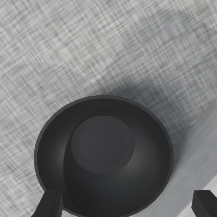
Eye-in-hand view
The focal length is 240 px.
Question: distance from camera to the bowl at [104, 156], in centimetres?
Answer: Somewhere near 25.7 cm.

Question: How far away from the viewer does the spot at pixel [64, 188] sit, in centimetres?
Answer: Maybe 24.0 cm.

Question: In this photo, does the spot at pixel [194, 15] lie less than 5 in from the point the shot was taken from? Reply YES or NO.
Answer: NO

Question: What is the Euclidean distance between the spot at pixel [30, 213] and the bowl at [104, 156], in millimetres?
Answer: Best guess: 116 mm.

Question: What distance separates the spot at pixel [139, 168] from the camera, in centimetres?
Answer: I'd estimate 25.2 cm.

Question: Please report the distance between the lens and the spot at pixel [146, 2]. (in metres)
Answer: I'd say 0.220 m.

